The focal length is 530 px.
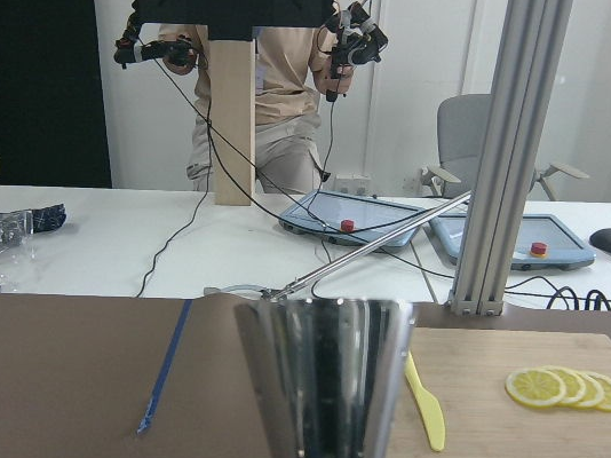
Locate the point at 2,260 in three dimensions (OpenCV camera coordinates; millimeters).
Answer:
(-571, 59, 982)

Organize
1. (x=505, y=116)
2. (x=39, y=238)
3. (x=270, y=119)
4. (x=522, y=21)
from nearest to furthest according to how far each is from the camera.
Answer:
(x=522, y=21) → (x=505, y=116) → (x=39, y=238) → (x=270, y=119)

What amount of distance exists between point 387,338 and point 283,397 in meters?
0.027

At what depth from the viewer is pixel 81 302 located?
725 millimetres

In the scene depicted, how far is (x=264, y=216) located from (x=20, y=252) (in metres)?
0.533

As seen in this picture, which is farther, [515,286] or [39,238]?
[39,238]

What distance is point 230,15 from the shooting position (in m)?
1.150

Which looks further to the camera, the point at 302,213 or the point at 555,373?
the point at 302,213

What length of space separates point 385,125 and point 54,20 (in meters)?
1.559

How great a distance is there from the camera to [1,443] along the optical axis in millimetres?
500

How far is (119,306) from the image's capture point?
72.0 centimetres

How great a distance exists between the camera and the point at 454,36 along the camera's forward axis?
2.452 metres

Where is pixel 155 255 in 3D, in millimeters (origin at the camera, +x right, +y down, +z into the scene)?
(-308, 55, 1079)

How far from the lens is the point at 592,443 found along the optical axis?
0.517 m

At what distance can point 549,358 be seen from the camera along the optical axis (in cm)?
63.1

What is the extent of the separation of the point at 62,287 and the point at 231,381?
50.5 cm

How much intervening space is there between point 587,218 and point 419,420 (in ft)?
3.332

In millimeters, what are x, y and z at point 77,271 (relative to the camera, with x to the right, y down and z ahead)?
(-436, 82, 1002)

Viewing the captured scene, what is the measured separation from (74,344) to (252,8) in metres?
0.813

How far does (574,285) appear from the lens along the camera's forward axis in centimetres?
103.5

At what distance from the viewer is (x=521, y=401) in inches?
22.09

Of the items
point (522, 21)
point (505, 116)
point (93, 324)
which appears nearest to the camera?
point (522, 21)

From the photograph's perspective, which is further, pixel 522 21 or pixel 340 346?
pixel 522 21
